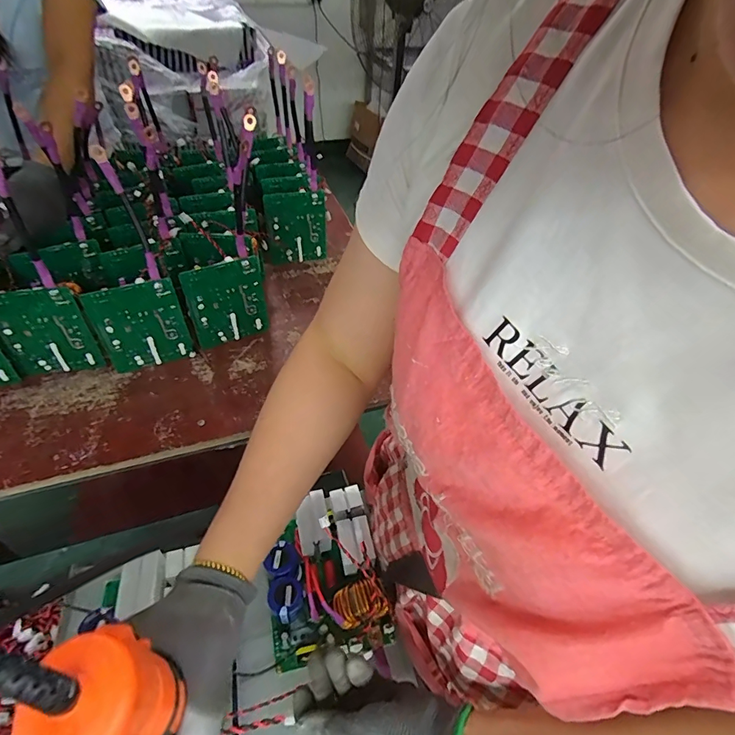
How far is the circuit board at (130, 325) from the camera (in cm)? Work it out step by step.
Edges: (96, 335), (183, 312)
Physical span ≈ 13.8 cm
Span in pixels = √((183 - 96)² + (335 - 312)²) = 90 px
Focal length ≈ 430 px
Depth = focal length × physical span / span in pixels = 430 × 13.8 / 90 = 65.9 cm
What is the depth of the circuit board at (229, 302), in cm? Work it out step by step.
Edges: (188, 312), (264, 290)
Physical span ≈ 13.3 cm
Span in pixels = √((264 - 188)² + (312 - 290)²) = 79 px
Depth = focal length × physical span / span in pixels = 430 × 13.3 / 79 = 72.4 cm
